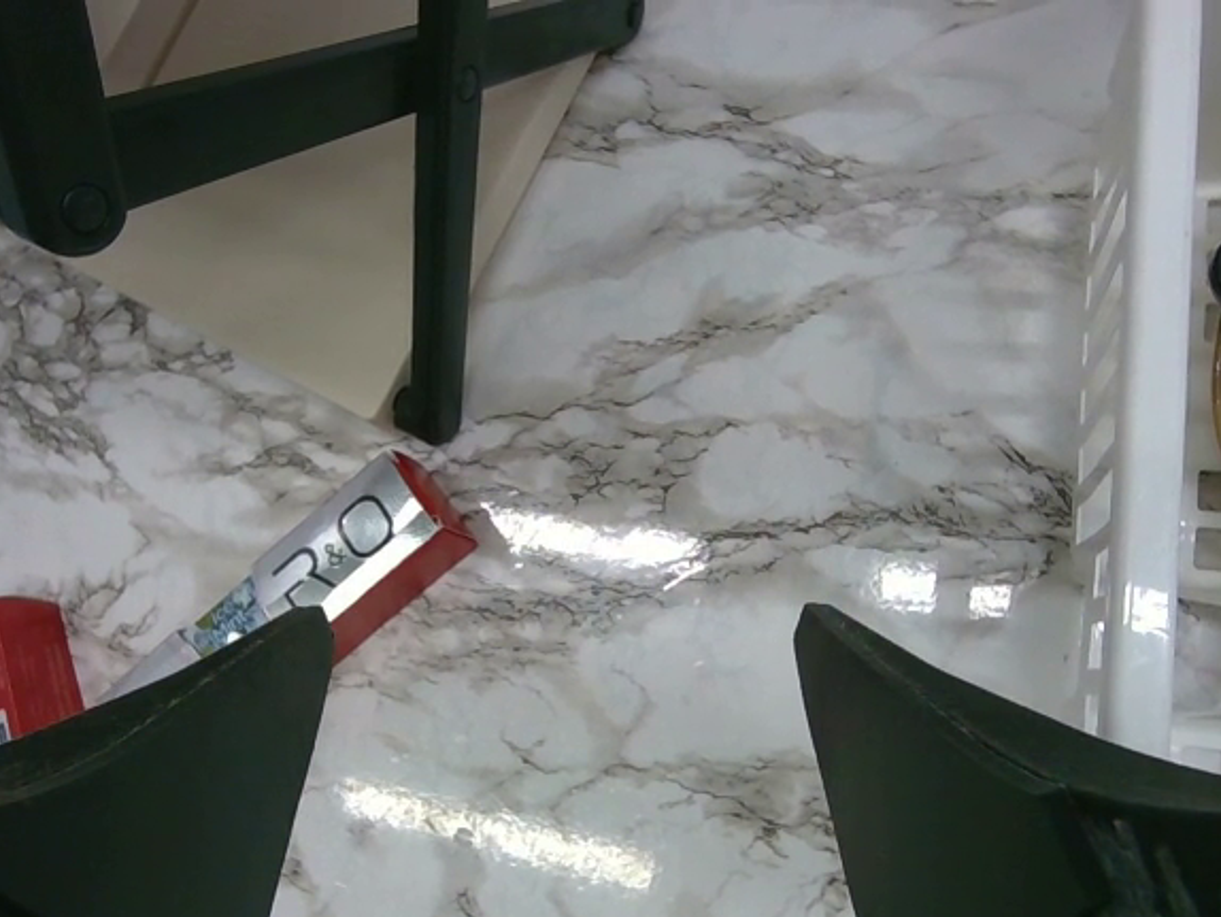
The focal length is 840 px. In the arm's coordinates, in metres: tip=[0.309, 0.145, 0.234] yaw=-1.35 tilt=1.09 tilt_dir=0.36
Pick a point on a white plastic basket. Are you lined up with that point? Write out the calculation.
White plastic basket: pixel (1179, 181)
Where the gripper would land, going straight down: (716, 660)
Gap right in the image ≈ 0.129 m
Gap up in the image ≈ 0.098 m
Image right, in the arm's axes = (cos(yaw), sin(yaw)) = (cos(-1.35), sin(-1.35)) = (0.219, -0.976)
Image up, in the arm's axes = (-sin(yaw), cos(yaw)) = (0.976, 0.219)
Move = gap right × image right + gap up × image up = 0.129 × (0.219, -0.976) + 0.098 × (0.976, 0.219) = (0.124, -0.104) m
Target = tip + move = (0.309, 0.145) + (0.124, -0.104) = (0.433, 0.041) m
Length of the move = √(0.124² + (-0.104)²) = 0.162 m
Lined up (within 0.02 m)? 0.162 ≥ 0.02, so no
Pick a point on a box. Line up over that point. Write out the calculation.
Box: pixel (3, 669)
Where the gripper would land, going straight down: (716, 660)
Gap right in the image ≈ -0.344 m
Gap up in the image ≈ -0.001 m
Image right, in the arm's axes = (cos(yaw), sin(yaw)) = (cos(-1.35), sin(-1.35)) = (0.219, -0.976)
Image up, in the arm's axes = (-sin(yaw), cos(yaw)) = (0.976, 0.219)
Move = gap right × image right + gap up × image up = -0.344 × (0.219, -0.976) + (-0.001) × (0.976, 0.219) = (-0.076, 0.336) m
Target = tip + move = (0.309, 0.145) + (-0.076, 0.336) = (0.233, 0.481) m
Length of the move = √((-0.076)² + 0.336²) = 0.344 m
Lined up before the move (within 0.02 m)? 0.344 ≥ 0.02, so no
